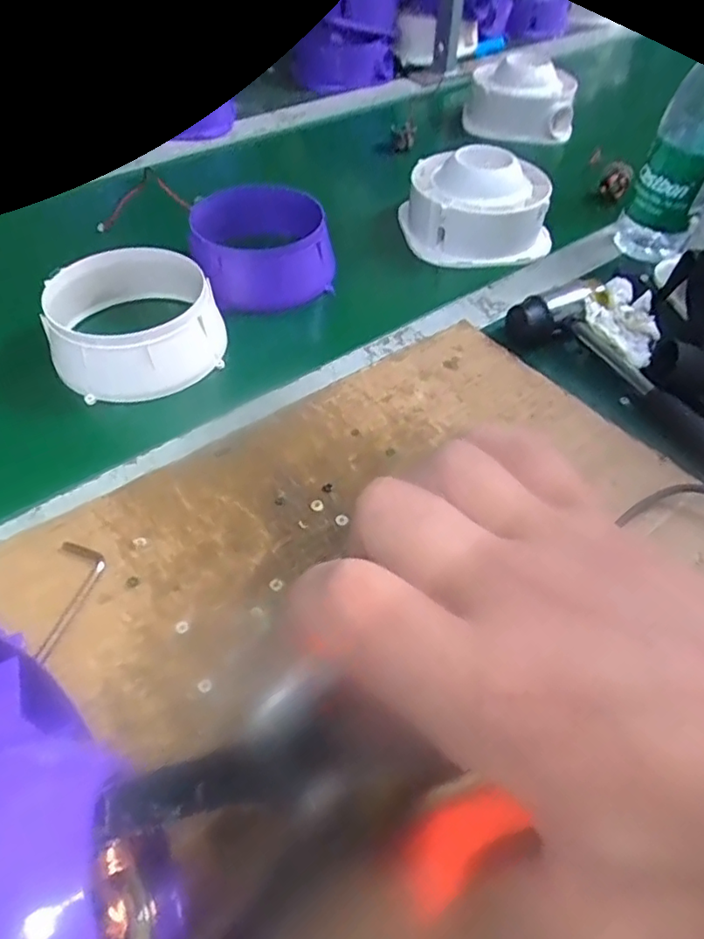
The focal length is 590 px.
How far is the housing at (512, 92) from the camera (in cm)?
74.1
